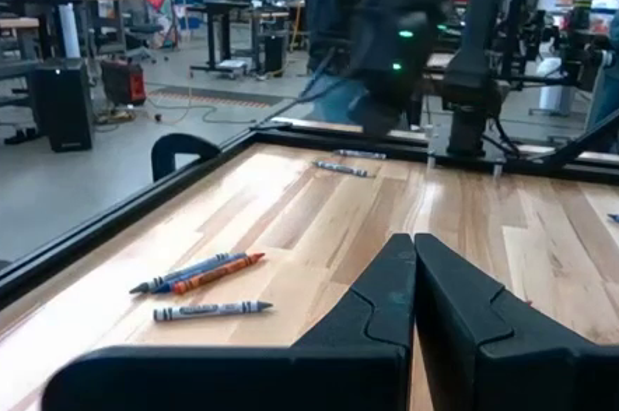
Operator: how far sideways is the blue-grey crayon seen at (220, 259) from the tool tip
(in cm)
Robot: Left: 16.0 centimeters.
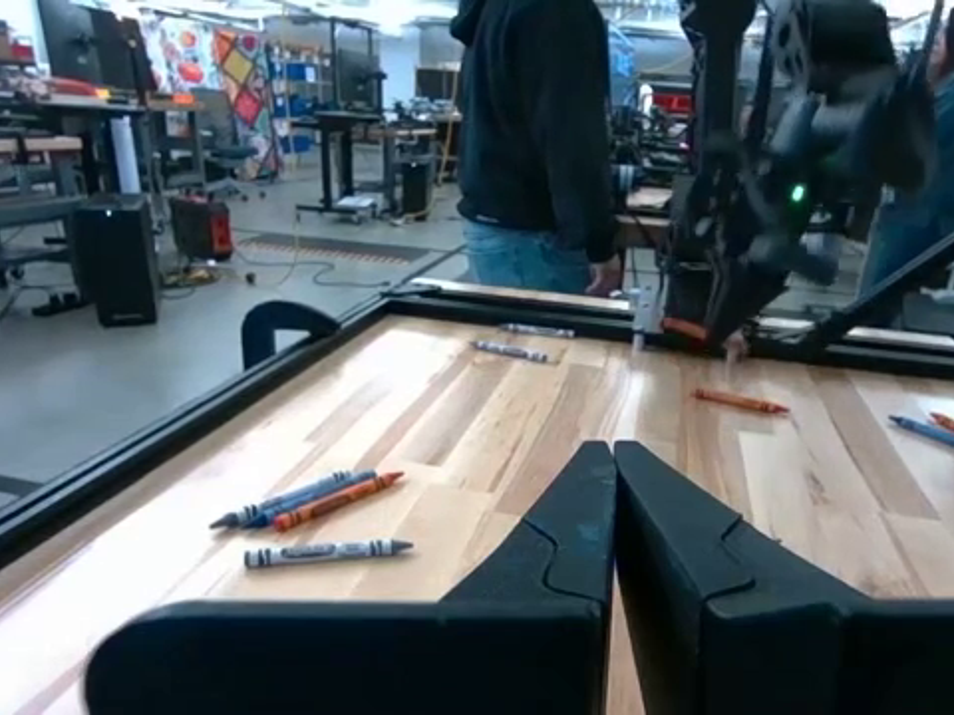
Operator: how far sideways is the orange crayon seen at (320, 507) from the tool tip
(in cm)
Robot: Left: 16.2 centimeters.
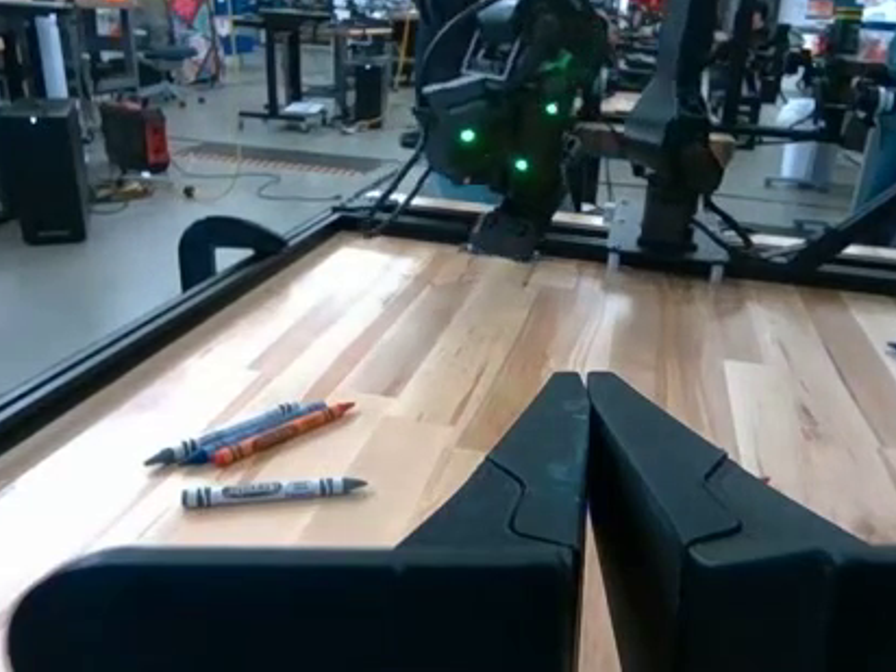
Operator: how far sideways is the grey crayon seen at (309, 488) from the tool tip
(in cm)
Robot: Left: 12.5 centimeters.
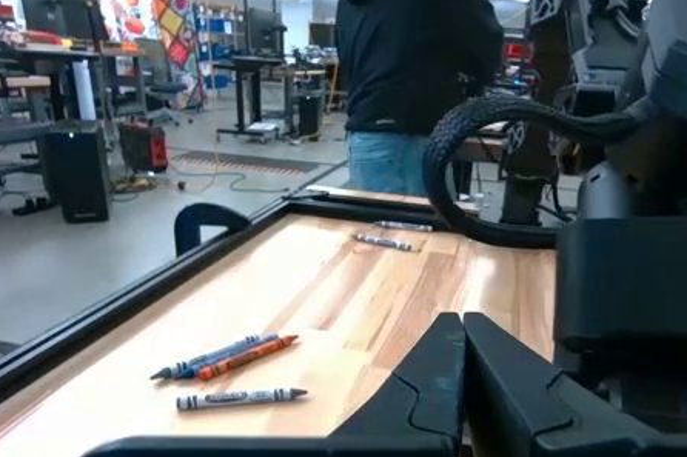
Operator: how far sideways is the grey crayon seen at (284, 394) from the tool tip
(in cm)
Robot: Left: 11.3 centimeters.
